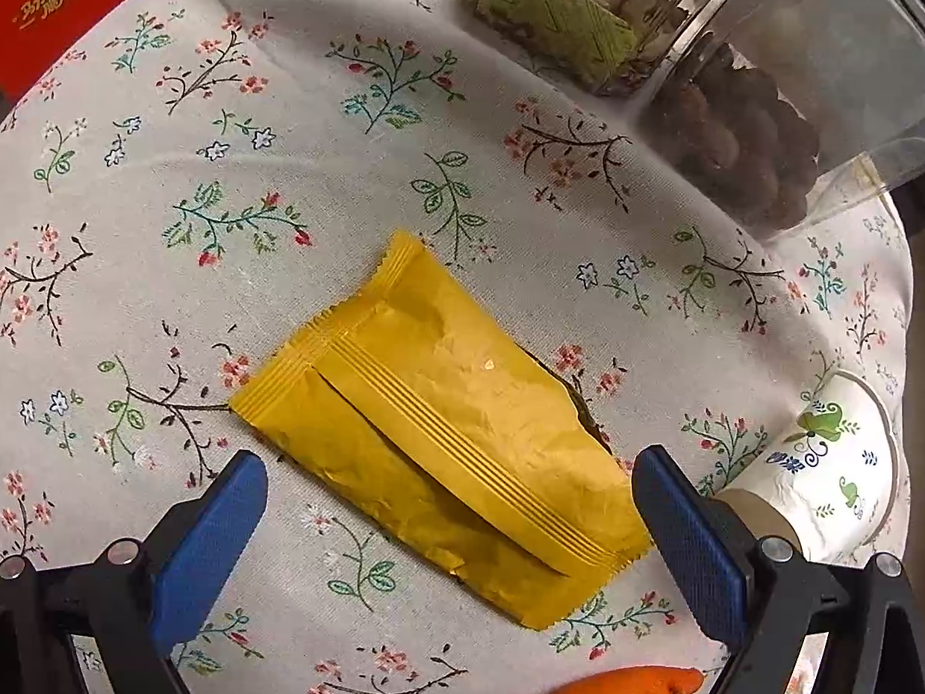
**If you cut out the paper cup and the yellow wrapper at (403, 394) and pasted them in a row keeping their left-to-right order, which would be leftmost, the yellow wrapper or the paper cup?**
the yellow wrapper

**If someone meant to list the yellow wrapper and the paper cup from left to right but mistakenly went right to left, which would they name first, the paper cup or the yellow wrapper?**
the paper cup

